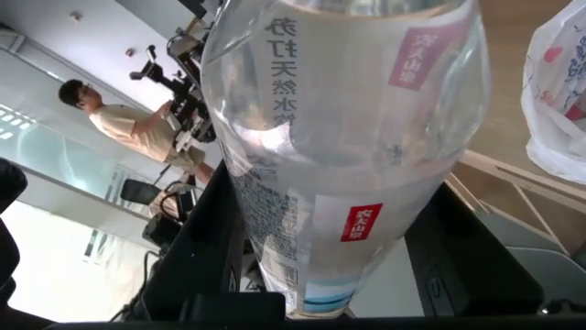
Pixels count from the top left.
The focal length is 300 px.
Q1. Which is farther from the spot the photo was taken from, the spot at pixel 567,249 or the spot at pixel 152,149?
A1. spot at pixel 152,149

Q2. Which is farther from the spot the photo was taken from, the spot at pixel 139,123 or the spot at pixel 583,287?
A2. spot at pixel 139,123

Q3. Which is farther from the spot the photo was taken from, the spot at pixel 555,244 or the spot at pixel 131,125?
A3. spot at pixel 131,125

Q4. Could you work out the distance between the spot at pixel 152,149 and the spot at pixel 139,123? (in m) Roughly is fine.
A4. 0.2

